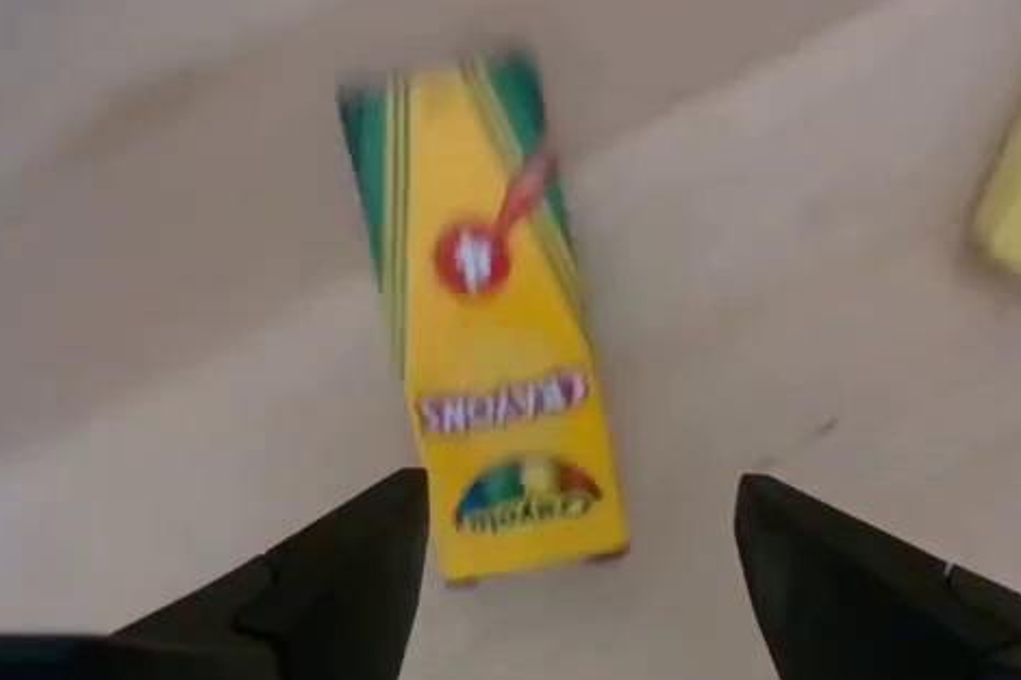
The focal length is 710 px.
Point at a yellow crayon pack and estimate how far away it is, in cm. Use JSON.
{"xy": [444, 124], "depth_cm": 13.3}
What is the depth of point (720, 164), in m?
0.144
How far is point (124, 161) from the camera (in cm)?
14.3
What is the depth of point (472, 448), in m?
0.139
